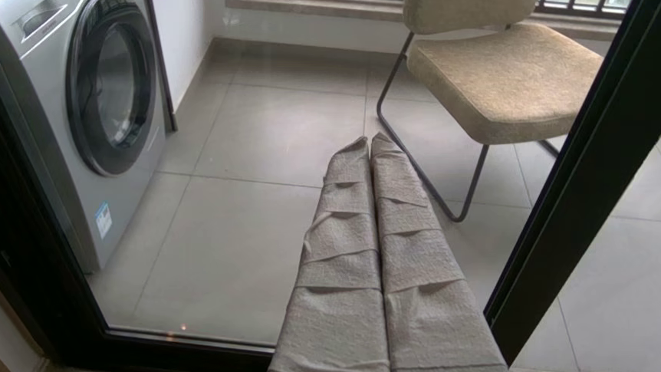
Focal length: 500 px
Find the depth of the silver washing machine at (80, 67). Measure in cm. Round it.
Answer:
108
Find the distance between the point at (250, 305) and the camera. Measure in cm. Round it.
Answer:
134
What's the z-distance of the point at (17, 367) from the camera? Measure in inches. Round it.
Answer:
43
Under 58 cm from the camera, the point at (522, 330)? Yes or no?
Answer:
No.
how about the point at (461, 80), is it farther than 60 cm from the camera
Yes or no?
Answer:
Yes.
